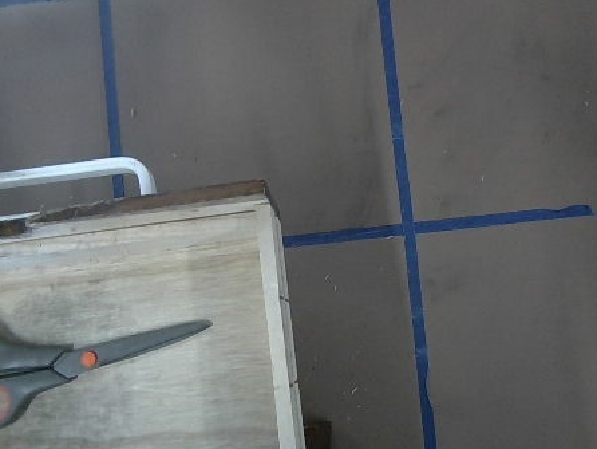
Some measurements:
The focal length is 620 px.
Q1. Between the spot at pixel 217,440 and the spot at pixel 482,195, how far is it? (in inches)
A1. 11.6

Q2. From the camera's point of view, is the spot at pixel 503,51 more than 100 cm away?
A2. No

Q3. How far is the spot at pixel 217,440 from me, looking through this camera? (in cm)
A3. 39.6

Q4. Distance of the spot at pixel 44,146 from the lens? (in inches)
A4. 21.6

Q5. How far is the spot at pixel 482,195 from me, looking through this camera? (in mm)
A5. 524

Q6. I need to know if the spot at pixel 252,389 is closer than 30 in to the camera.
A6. Yes

